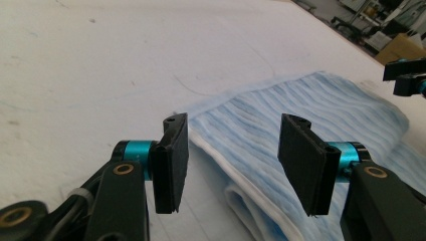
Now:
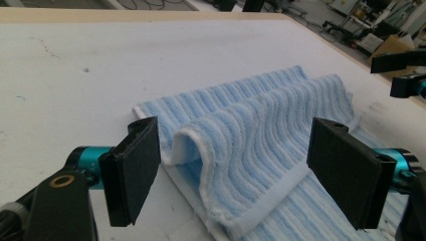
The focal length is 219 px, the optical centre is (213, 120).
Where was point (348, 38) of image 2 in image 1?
[356, 35]
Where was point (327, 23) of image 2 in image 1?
[335, 19]
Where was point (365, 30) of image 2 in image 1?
[374, 28]
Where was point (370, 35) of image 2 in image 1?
[378, 33]
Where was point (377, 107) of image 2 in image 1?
[368, 85]
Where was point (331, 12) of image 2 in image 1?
[340, 8]
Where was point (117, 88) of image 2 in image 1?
[120, 38]
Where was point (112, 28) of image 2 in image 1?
out of view
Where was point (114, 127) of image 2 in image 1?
[115, 67]
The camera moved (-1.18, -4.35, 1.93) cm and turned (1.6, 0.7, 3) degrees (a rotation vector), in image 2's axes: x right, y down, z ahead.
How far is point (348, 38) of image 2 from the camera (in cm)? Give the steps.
In image 1: (356, 35)
Lens distortion: small
With the camera's turn undone = (356, 35) rotated by (-1.6, -0.7, -3) degrees = (346, 35)
Parallax in y = 35 - 38 = -3 px, too small to triangulate
Depth by eye ≈ 305.8 cm
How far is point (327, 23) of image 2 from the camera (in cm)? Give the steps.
In image 1: (335, 19)
Lens distortion: small
With the camera's turn undone = (335, 19) rotated by (-1.6, -0.7, -3) degrees = (325, 21)
Parallax in x = 325 - 327 = -2 px, too small to triangulate
Depth by eye ≈ 325.6 cm
